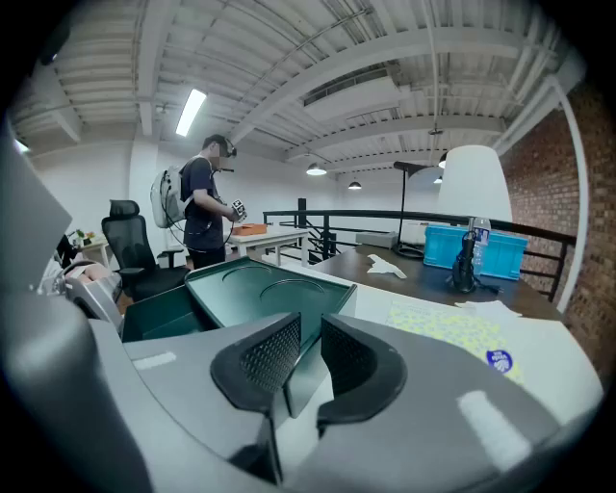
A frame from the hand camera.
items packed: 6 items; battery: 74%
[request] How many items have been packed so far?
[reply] So far, 6 items have been packed.
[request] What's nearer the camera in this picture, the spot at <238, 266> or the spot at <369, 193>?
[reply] the spot at <238, 266>
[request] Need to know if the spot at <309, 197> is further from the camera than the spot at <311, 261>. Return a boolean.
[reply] true
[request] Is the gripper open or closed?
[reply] Open
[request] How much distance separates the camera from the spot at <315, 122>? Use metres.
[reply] 2.61 meters
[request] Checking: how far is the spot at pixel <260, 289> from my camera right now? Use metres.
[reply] 0.19 meters
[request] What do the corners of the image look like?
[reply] Dark and rounded off
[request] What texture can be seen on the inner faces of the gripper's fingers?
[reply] They have a fine, mesh-like textured pattern.
